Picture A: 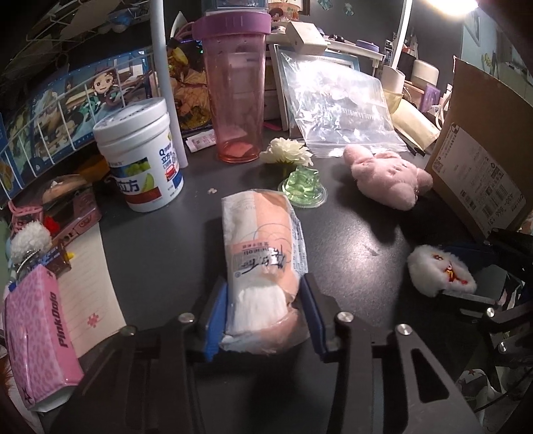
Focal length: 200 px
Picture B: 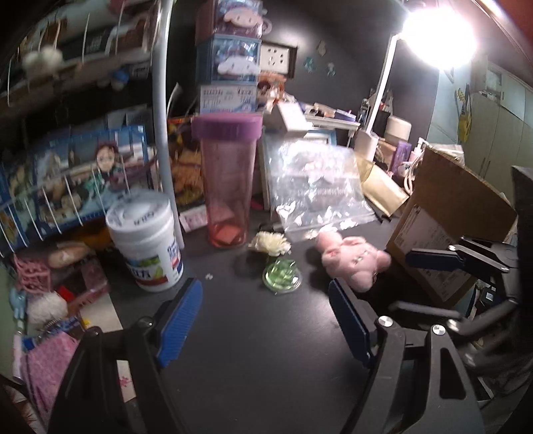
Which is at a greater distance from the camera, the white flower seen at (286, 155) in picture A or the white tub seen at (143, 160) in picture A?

The white flower.

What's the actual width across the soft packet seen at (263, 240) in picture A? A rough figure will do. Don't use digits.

Five centimetres.

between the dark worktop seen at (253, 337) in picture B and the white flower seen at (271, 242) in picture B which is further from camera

The white flower.

